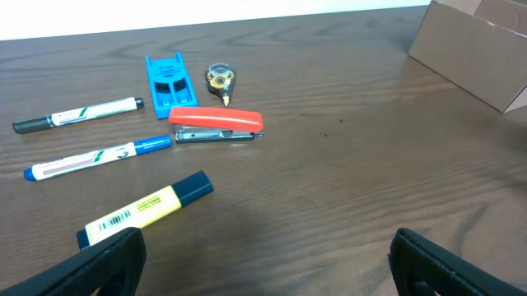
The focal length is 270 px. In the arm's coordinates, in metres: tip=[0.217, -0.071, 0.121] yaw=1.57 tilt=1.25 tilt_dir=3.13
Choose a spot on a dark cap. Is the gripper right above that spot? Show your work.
Dark cap: at (193, 187)
Spot straight below the gripper: below the image
Gap right in the image ~ -0.062 m
Gap up in the image ~ 0.108 m
Image right, in the arm's axes = (cos(yaw), sin(yaw)) = (cos(1.57), sin(1.57)) = (0.001, 1.000)
Image up, in the arm's axes = (-sin(yaw), cos(yaw)) = (-1.000, 0.001)
Move = gap right * image right + gap up * image up = -0.062 * (0.001, 1.000) + 0.108 * (-1.000, 0.001) = (-0.108, -0.062) m
Target = tip + move = (0.217, -0.071) + (-0.108, -0.062) = (0.109, -0.133) m
Distance to move = sqrt((-0.108)**2 + (-0.062)**2) = 0.125 m
Lined up (within 0.02 m)? 0.125 >= 0.02, so no
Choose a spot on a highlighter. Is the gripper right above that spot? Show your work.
Highlighter: at (170, 198)
Spot straight below the gripper: below the image
Gap right in the image ~ -0.079 m
Gap up in the image ~ 0.095 m
Image right, in the arm's axes = (cos(yaw), sin(yaw)) = (cos(1.57), sin(1.57)) = (0.001, 1.000)
Image up, in the arm's axes = (-sin(yaw), cos(yaw)) = (-1.000, 0.001)
Move = gap right * image right + gap up * image up = -0.079 * (0.001, 1.000) + 0.095 * (-1.000, 0.001) = (-0.095, -0.079) m
Target = tip + move = (0.217, -0.071) + (-0.095, -0.079) = (0.122, -0.150) m
Distance to move = sqrt((-0.095)**2 + (-0.079)**2) = 0.124 m
Lined up (within 0.02 m)? 0.124 >= 0.02, so no
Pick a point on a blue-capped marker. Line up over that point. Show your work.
Blue-capped marker: at (43, 171)
Spot straight below the gripper: below the image
Gap right in the image ~ -0.212 m
Gap up in the image ~ 0.122 m
Image right, in the arm's axes = (cos(yaw), sin(yaw)) = (cos(1.57), sin(1.57)) = (0.001, 1.000)
Image up, in the arm's axes = (-sin(yaw), cos(yaw)) = (-1.000, 0.001)
Move = gap right * image right + gap up * image up = -0.212 * (0.001, 1.000) + 0.122 * (-1.000, 0.001) = (-0.122, -0.212) m
Target = tip + move = (0.217, -0.071) + (-0.122, -0.212) = (0.095, -0.283) m
Distance to move = sqrt((-0.122)**2 + (-0.212)**2) = 0.245 m
Lined up before moving (within 0.02 m)? 0.245 >= 0.02, so no
